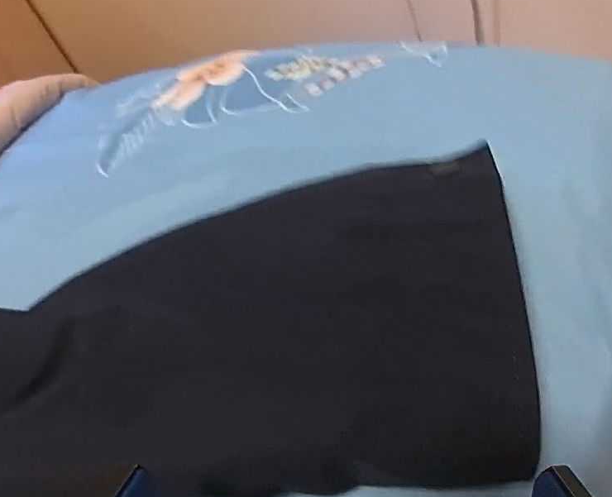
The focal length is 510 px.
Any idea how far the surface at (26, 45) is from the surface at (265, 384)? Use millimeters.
roughly 1566 mm

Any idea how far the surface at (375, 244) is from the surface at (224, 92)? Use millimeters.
roughly 245 mm

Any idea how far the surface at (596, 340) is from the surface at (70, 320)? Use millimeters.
roughly 209 mm

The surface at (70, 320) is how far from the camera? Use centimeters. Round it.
roughly 21 cm

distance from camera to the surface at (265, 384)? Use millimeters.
roughly 146 mm

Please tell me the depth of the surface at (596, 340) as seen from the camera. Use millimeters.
roughly 141 mm

